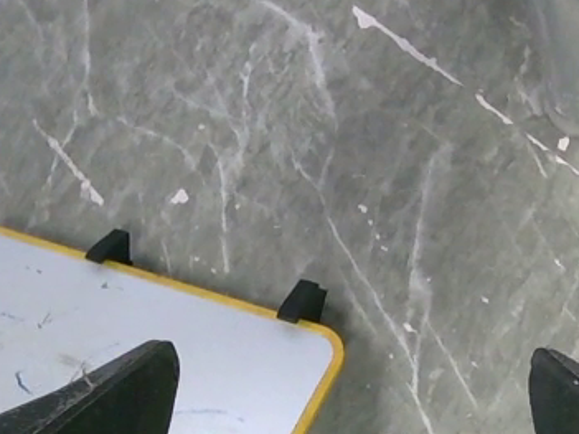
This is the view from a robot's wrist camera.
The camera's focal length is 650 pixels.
Depth of point (x=188, y=42) from the viewer?
507mm.

depth from camera for point (x=175, y=317)
399mm.

What's the depth of point (x=309, y=401) in this frame?
339mm.

Estimate, in the real 3D scene, the distance from point (x=99, y=139) to point (x=175, y=317).
181mm.

What's the range from the camera to point (x=505, y=223)?
379mm.

What depth would a depth sensor at the camera report for point (x=568, y=48)?
297mm.

Where along the depth axis is point (x=472, y=283), counting from the camera?
376mm.

At what distance from the camera does point (x=99, y=139) appear?
514mm.

